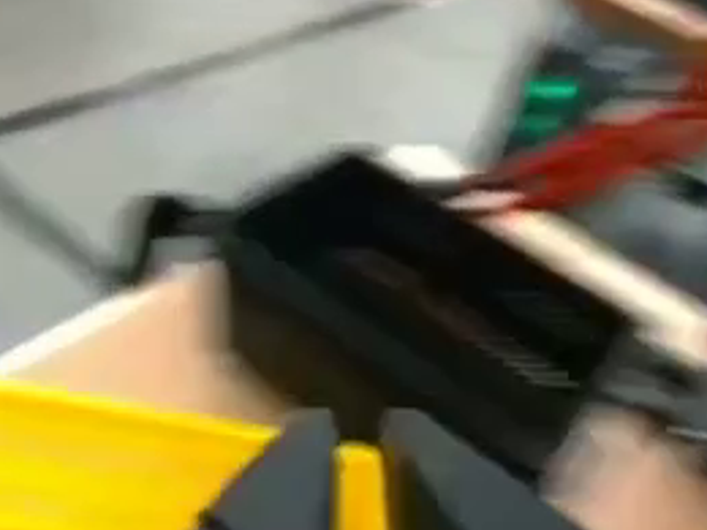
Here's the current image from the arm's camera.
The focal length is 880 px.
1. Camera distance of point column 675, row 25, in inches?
~60.0 inches.
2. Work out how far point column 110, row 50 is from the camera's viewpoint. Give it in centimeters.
~252.5 centimeters.
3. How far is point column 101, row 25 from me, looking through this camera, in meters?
~2.629 meters.
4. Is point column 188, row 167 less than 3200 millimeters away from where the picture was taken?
Yes.
